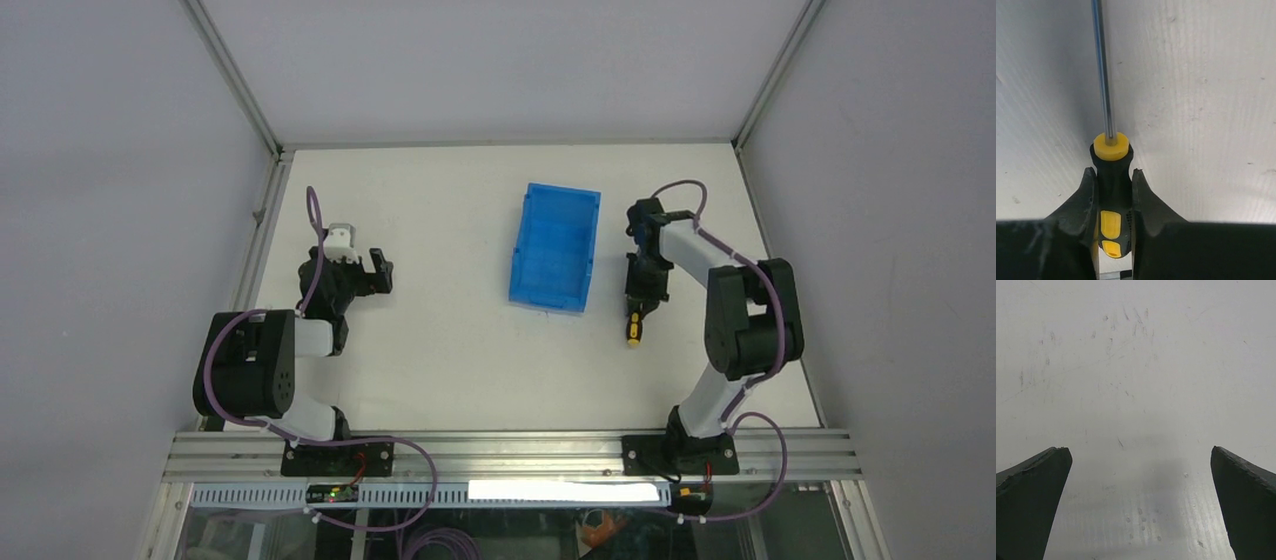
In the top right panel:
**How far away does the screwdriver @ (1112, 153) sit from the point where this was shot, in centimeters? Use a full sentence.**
The z-distance from the camera to the screwdriver @ (1112, 153) is 11.9 centimeters.

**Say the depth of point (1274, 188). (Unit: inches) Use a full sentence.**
In this image, the depth of point (1274, 188) is roughly 8.3 inches.

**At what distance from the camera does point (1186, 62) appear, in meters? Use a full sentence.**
Seen from the camera, point (1186, 62) lies at a depth of 0.127 meters.

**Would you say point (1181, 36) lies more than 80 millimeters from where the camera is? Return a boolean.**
true

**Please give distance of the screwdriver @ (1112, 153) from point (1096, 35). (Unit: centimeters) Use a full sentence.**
The direct distance between the screwdriver @ (1112, 153) and point (1096, 35) works out to 5.3 centimeters.

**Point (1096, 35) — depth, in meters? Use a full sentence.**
In this image, the depth of point (1096, 35) is roughly 0.110 meters.

